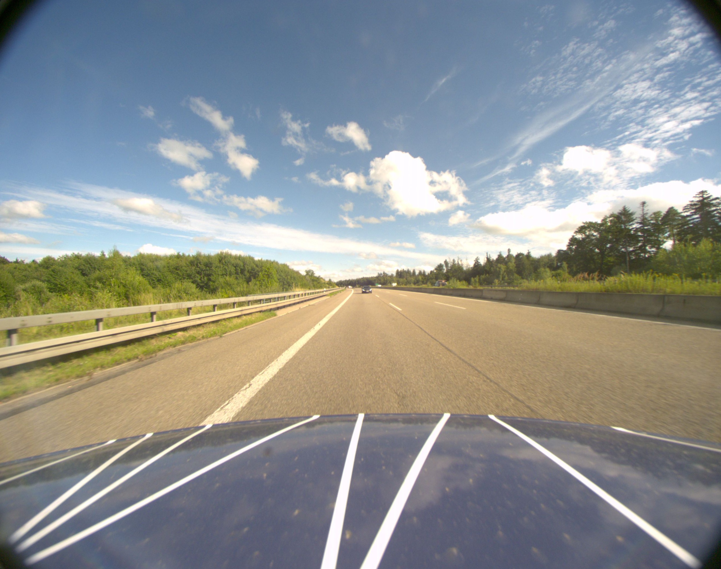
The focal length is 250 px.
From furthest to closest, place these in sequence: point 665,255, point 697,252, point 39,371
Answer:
point 665,255 > point 697,252 > point 39,371

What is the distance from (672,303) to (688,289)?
0.78 meters

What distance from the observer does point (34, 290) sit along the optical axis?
4149cm

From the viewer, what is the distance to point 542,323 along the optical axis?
30.4 feet

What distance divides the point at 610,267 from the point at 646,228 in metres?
12.3

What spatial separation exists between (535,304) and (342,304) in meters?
13.8

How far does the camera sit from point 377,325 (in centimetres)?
1019

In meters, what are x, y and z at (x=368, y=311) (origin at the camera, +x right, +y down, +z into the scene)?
(0.41, 1.55, 16.22)

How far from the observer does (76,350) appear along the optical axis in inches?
188

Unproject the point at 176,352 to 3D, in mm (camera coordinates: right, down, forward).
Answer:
(-4941, 1738, 6732)

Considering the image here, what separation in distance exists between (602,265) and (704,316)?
91907 mm

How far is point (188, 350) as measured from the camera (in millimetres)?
7047

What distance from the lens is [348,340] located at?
7.61 m

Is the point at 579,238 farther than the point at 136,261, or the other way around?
the point at 579,238

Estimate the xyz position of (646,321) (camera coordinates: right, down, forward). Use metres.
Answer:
(10.19, 1.22, 9.07)

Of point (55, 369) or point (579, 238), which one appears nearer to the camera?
point (55, 369)

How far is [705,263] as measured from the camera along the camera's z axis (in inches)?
1007

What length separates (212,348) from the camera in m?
7.22

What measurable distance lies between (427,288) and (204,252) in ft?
225

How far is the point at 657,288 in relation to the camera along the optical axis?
385 inches

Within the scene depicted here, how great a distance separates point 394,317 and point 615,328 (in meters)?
7.63

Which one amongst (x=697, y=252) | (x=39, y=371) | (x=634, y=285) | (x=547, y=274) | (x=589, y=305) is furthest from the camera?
(x=547, y=274)
